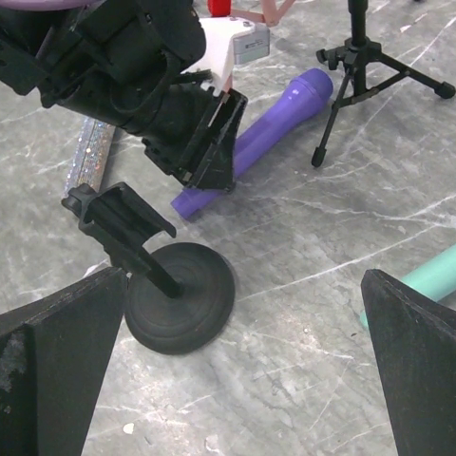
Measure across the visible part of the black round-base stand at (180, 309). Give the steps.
True size ≈ 11.3 cm
Edge pixels: (180, 243), (180, 353)
Size in pixels = 353 − 243 = 110 px
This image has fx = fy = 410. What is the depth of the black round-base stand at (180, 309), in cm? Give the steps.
Distance = focal length × true size ÷ size in pixels = 410 × 11.3 ÷ 110 = 42.1 cm
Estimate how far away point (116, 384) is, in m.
0.392
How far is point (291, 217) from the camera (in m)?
0.439
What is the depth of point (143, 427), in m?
0.366
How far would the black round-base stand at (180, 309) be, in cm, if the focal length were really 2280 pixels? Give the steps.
Distance = focal length × true size ÷ size in pixels = 2280 × 11.3 ÷ 110 = 234.2 cm
